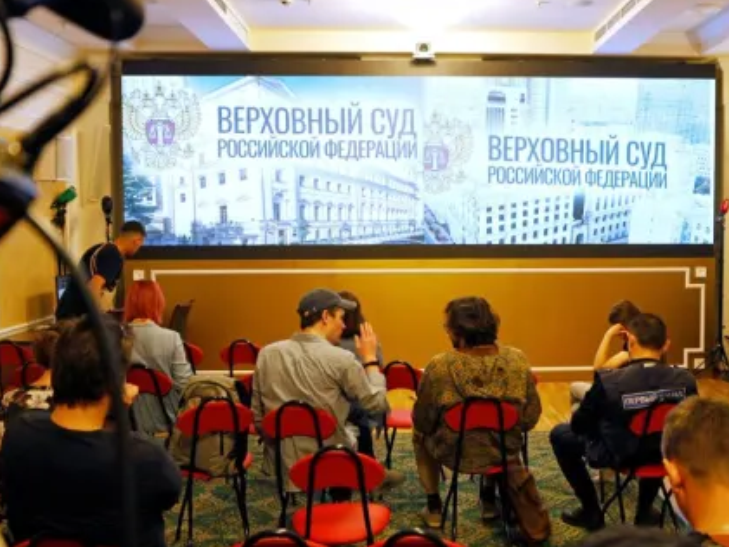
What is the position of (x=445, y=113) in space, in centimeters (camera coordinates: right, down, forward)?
(73, -141, 741)

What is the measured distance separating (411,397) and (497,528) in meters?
2.66

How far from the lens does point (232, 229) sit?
24.9 feet

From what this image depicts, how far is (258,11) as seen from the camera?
22.5ft

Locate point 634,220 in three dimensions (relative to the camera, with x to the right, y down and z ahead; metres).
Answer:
(2.45, -0.48, 7.44)

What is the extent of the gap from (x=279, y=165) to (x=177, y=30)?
1391mm

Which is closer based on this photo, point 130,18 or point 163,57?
point 130,18

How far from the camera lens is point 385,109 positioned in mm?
7418

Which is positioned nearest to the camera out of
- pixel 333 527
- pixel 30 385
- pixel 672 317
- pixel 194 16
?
pixel 333 527

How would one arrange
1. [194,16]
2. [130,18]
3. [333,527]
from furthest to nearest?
[194,16]
[333,527]
[130,18]

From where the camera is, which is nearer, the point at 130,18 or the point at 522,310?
the point at 130,18

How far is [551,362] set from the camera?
746 cm

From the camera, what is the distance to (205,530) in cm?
394

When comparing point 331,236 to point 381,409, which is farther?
point 331,236

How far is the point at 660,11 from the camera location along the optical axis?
569 cm

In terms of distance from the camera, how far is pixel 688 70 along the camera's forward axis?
285 inches

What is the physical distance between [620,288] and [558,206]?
92cm

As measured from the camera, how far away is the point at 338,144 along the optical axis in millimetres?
7482

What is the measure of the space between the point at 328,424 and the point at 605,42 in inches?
187

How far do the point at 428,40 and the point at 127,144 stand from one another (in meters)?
2.78

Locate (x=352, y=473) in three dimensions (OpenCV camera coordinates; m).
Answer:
(-0.03, 0.69, 2.91)

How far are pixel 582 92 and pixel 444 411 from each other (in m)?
4.65

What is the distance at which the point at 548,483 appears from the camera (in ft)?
15.0
